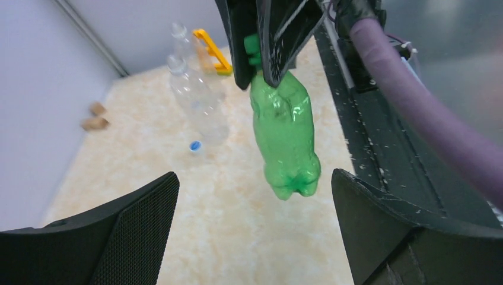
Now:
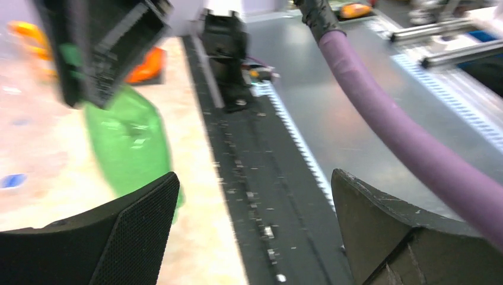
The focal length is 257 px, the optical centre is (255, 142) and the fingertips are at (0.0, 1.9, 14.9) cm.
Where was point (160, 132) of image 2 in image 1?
[307, 111]
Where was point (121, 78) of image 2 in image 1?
[289, 61]
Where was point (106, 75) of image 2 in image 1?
[277, 60]
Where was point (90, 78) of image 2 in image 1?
[269, 62]
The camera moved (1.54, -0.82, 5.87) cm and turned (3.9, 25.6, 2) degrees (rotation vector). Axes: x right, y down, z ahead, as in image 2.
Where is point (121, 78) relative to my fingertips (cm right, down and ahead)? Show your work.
In image 1: (289, 61)
Lens distortion: small
With the camera's turn undone = (289, 61) rotated by (-3.9, -25.6, -2) degrees = (169, 78)
Disparity in x = 169 - 121 = 48 px
Pixels from centre = 169 - 255 = -86 px
Depth = (focal length * move right - pixels from centre * move ahead) / disparity = (257 * 1.54 - (-86) * 5.87) / 48 = (395.78 - (-504.82)) / 48 = 900.6 / 48 = 18.8 cm
Right of the camera = (x - centre x) * depth / focal length = (121 - 255) * 18.8 / 257 = -9.8 cm
Down from the camera = (y - centre y) * depth / focal length = (78 - 142) * 18.8 / 257 = -4.7 cm
Offset = (right, down, depth) - fingertips = (-9.8, -4.7, 18.8) - (0.0, 1.9, 14.9) = (-9.8, -6.6, 3.9) cm
Is that point where the fingertips would close? no
